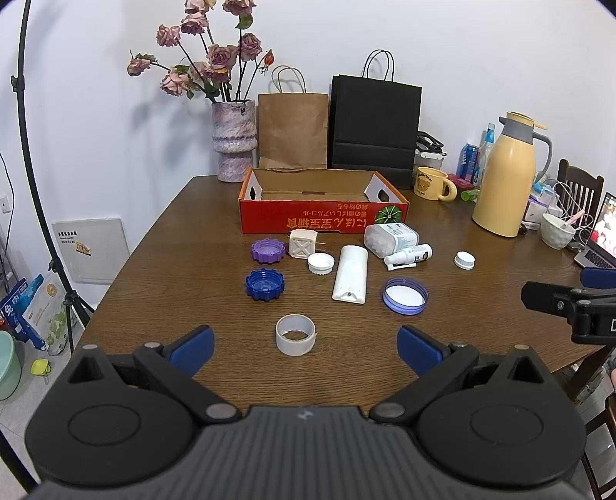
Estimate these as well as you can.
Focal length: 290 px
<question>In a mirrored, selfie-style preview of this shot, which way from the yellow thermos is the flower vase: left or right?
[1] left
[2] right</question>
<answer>2</answer>
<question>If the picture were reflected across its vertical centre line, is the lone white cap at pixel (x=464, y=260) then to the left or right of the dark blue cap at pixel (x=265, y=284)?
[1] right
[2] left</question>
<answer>2</answer>
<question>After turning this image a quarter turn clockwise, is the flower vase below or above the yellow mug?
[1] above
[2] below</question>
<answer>1</answer>
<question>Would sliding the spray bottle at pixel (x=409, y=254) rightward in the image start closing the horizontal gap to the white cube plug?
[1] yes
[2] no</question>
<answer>2</answer>
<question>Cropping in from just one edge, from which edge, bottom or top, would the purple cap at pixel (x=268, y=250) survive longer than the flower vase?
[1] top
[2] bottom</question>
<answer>1</answer>
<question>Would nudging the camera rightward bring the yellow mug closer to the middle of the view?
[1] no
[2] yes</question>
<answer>2</answer>
